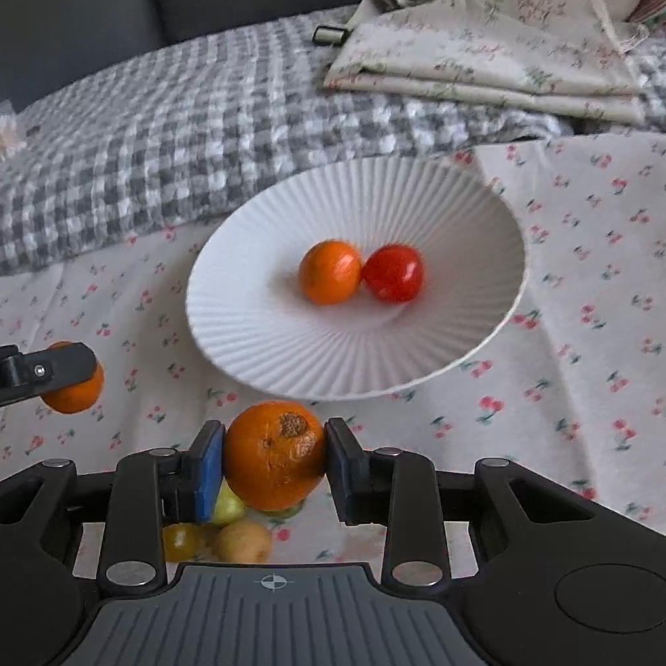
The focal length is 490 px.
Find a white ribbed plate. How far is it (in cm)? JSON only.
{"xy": [250, 317], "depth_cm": 30.9}
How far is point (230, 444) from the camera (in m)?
0.125
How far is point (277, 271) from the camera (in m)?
0.339
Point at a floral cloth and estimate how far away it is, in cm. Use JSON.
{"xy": [537, 45], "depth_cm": 40.0}
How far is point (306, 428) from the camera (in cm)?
12.6
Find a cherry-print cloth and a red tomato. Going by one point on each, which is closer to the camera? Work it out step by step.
Cherry-print cloth: pixel (640, 376), depth ≈ 21.5 cm
Red tomato: pixel (392, 272), depth ≈ 28.7 cm
Comparison: 21.5 < 28.7
Closer to the camera: cherry-print cloth
